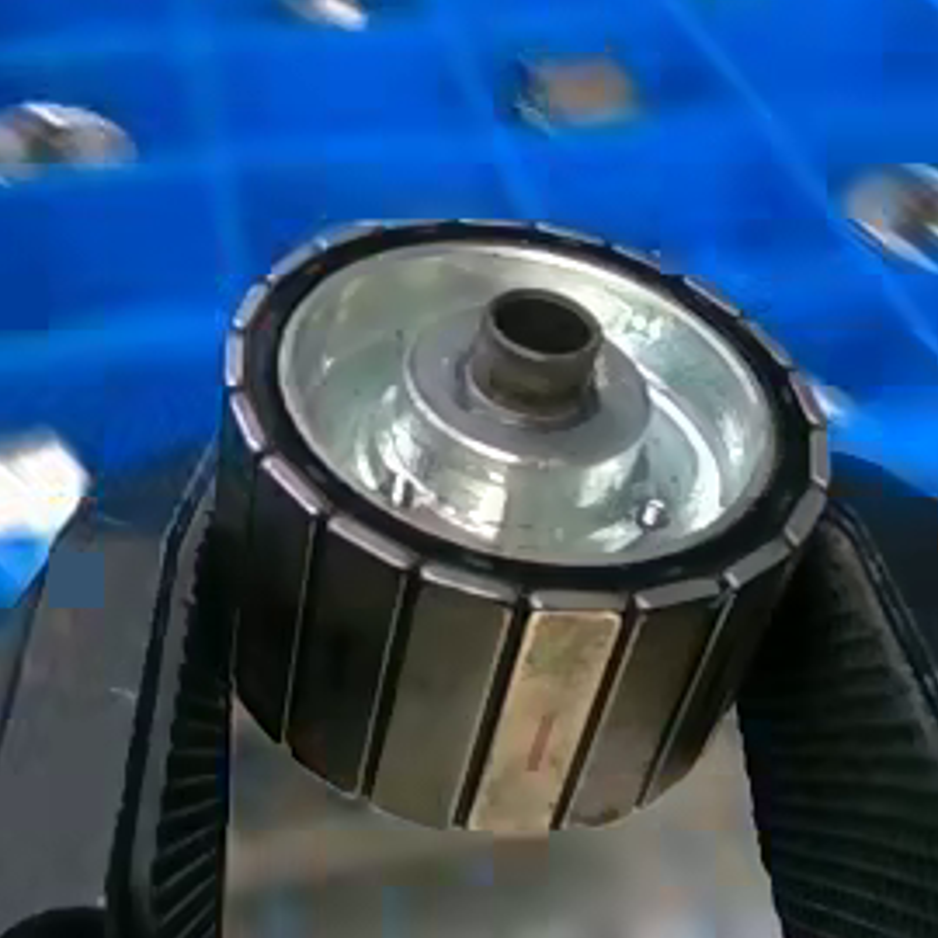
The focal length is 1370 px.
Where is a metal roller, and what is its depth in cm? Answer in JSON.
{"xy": [522, 470], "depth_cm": 7.6}
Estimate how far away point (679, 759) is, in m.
0.082
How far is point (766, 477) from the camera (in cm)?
8.0
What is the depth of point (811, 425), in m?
0.083
